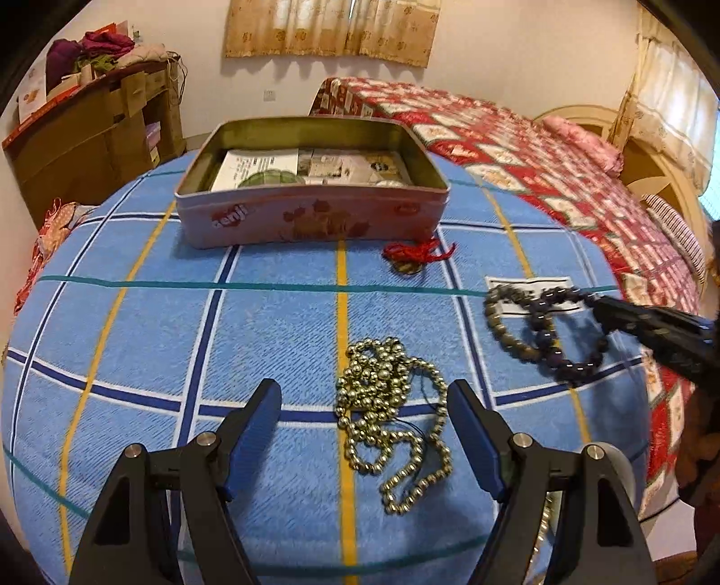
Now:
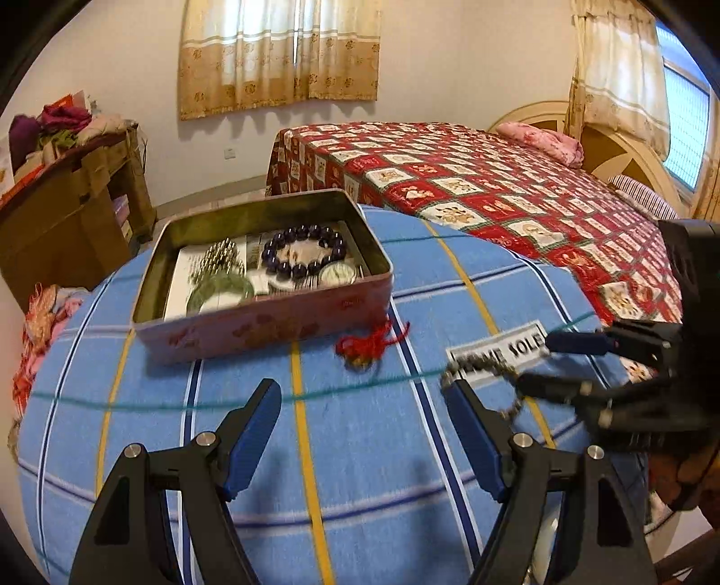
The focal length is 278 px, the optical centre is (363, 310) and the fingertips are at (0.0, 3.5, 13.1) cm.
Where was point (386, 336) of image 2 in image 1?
[431, 251]
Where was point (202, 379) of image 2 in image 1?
[238, 262]
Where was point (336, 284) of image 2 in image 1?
[396, 187]
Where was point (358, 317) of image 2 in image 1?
[409, 227]
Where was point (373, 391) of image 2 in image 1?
[417, 297]
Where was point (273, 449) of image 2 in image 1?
[309, 335]
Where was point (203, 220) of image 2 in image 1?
[259, 126]
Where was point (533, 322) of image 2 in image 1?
[564, 277]
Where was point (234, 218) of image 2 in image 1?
[290, 130]
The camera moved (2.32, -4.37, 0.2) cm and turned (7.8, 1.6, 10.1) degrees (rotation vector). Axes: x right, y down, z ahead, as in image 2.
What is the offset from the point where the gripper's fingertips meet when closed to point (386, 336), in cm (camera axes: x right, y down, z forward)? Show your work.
In image 1: (431, 251)
Lens distortion: small
Corrected for the turn = (431, 251) rotated by (-7.8, -1.6, -10.1) degrees = (414, 280)
Disparity in y = 280 − 336 = -56 px
Pixels from centre = 280 − 310 = -30 px
Depth = (focal length × move down − pixels from centre × move ahead) / disparity = (278 × (-4.37) − (-30) × 0.2) / (-56) = (-1214.86 − (-6)) / (-56) = -1208.86 / (-56) = 21.6 cm
Right of the camera = (x − centre x) × depth / focal length = (386 − 363) × 21.6 / 278 = 1.8 cm
Down from the camera = (y − centre y) × depth / focal length = (336 − 310) × 21.6 / 278 = 2.0 cm
Offset = (right, down, depth) − fingertips = (1.8, 2.0, 21.6) − (0.0, 3.5, 13.1) = (1.8, -1.5, 8.5) cm
Would closing now pinch that exact spot? no
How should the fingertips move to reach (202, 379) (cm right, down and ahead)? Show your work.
In image 1: (238, 262)
Lens distortion: too large to triangulate
Depth ≈ 17.1 cm
Right of the camera ≈ -11.6 cm
Down from the camera ≈ 5.0 cm
Offset = (right, down, depth) − fingertips = (-11.6, 5.0, 17.1) − (0.0, 3.5, 13.1) = (-11.6, 1.5, 4.0) cm
Would closing now pinch that exact spot? no
